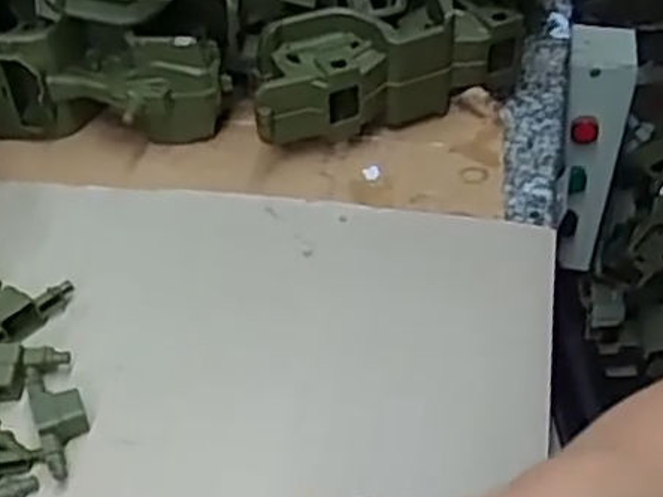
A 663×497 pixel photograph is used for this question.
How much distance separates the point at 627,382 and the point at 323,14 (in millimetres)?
771

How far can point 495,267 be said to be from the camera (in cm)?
52.4

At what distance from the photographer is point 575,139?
105.1 cm

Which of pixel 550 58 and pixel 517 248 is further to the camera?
pixel 550 58

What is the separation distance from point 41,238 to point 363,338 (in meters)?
0.21

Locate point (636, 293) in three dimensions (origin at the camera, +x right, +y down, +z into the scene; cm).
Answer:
(37.9, 5.7, 114.8)

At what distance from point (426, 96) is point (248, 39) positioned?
12.2cm

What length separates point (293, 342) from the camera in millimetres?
482

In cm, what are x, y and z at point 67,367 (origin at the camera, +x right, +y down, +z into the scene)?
(-14.1, 6.4, 47.4)

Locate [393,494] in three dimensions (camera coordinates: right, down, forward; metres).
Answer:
(0.029, 0.114, 0.417)

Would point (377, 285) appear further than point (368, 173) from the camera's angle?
No

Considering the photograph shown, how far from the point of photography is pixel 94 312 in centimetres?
50.0

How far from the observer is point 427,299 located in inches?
20.01

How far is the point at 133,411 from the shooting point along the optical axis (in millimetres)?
459

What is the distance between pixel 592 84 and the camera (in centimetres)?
100.2

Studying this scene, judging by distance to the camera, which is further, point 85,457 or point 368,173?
point 368,173

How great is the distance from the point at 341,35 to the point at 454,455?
28.2cm

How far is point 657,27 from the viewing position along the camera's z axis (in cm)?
176.2

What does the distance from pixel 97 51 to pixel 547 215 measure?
1.027 feet

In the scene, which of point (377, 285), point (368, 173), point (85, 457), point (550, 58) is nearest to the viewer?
point (85, 457)

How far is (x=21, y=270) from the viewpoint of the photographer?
51.6cm

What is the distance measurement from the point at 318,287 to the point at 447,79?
0.18 metres

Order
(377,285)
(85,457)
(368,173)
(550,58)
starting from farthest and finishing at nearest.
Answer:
(550,58) → (368,173) → (377,285) → (85,457)
